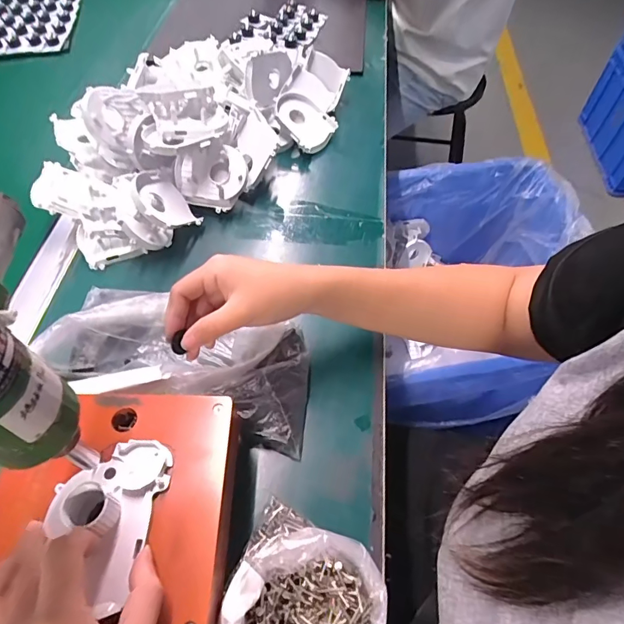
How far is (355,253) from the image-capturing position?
492 mm

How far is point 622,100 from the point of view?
1.368 m

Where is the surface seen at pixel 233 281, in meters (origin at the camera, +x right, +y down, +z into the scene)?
(-0.060, -0.023, 0.329)

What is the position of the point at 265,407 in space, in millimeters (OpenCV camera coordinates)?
(-39, 79, 354)

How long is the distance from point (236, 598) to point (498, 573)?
0.166 meters

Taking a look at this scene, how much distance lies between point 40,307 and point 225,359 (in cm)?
21.1

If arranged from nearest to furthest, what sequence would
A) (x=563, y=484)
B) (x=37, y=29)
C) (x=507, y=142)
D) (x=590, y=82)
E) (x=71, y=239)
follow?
(x=563, y=484) → (x=71, y=239) → (x=37, y=29) → (x=507, y=142) → (x=590, y=82)

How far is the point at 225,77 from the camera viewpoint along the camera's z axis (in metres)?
0.581

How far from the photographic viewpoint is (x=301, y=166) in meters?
0.593

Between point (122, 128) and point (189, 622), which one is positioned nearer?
point (189, 622)

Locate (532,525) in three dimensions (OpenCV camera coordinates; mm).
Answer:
(126, 123, 249)

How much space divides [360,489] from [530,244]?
0.619 metres

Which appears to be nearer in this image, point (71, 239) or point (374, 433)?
point (374, 433)

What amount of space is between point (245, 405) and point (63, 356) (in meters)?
0.180

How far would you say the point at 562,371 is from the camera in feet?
0.957

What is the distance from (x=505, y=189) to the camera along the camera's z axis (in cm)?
80.7

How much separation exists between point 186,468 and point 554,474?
224 mm

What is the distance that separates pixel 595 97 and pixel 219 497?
5.919 feet

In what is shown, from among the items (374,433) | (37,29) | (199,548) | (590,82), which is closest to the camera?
(199,548)

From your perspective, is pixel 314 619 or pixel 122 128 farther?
pixel 122 128

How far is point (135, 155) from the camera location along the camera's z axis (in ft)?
1.604

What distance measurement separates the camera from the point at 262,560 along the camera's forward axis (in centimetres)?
28.3

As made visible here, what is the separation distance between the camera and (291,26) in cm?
75.6
